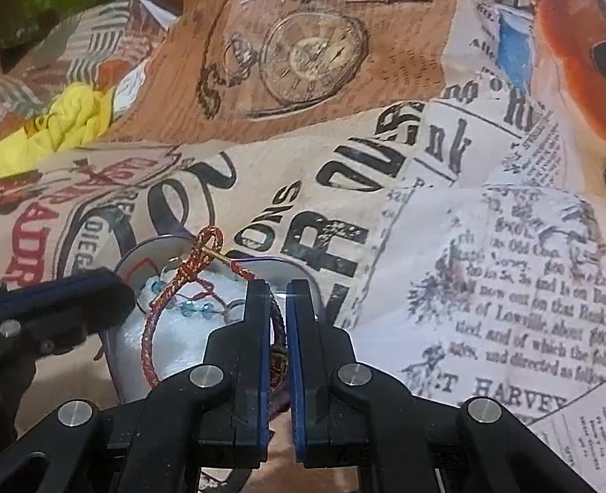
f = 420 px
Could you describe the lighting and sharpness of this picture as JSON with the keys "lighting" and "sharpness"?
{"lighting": "moderate and fairly even", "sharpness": "somewhat soft and grainy"}

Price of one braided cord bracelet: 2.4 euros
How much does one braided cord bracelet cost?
2.4 euros

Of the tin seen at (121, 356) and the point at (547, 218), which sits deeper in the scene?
the point at (547, 218)

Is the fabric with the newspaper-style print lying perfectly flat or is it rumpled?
It is rumpled, with visible folds and creases.

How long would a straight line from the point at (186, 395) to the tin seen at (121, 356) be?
11.5 centimetres or so.

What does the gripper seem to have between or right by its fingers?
A reddish braided cord loop is at the gripper's fingers.

